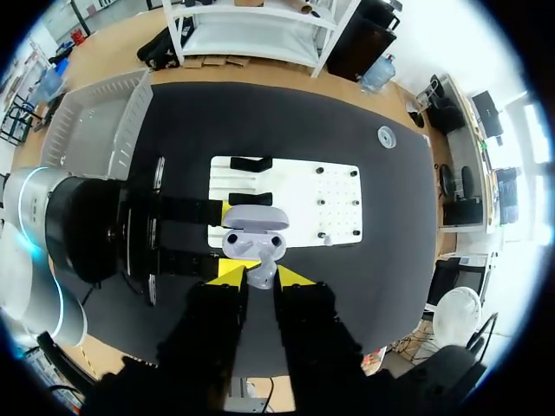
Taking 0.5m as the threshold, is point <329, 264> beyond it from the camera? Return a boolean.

false

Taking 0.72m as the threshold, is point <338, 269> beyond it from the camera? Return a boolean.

false

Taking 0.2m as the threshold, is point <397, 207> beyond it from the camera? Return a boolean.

true

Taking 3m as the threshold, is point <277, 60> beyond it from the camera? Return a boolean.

false

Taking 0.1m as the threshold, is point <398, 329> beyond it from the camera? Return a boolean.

true

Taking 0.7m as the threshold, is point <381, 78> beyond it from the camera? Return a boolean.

true

